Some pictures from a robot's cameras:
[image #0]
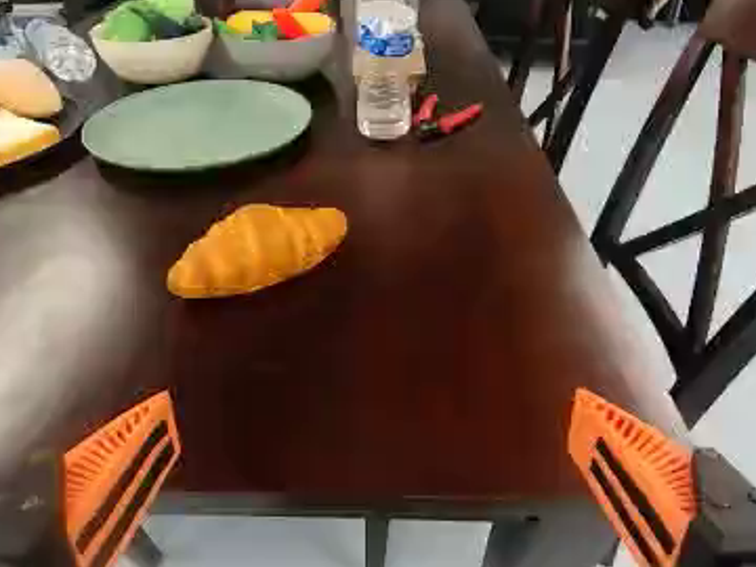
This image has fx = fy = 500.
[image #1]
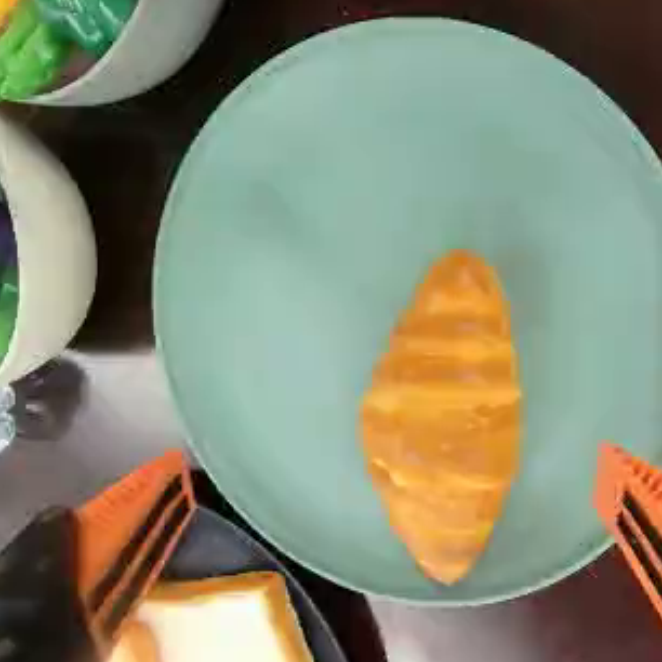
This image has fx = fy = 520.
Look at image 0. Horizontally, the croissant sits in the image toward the left.
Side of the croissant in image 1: right.
